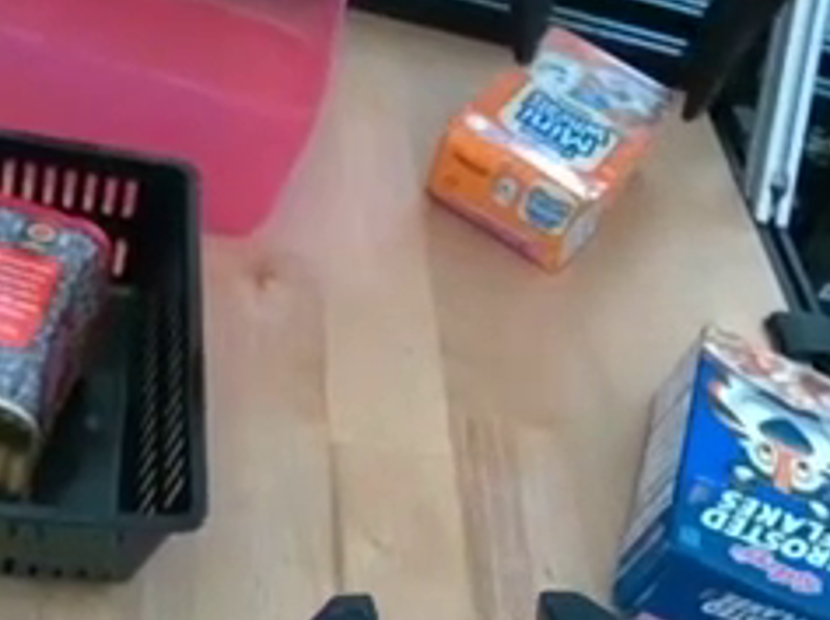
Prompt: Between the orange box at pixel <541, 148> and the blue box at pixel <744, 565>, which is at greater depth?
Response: the orange box

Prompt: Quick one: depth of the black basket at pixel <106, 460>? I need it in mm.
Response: about 364 mm

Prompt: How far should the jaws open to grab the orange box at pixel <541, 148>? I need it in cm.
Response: about 7.4 cm

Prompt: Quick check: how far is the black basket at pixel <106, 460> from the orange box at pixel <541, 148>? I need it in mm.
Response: about 237 mm

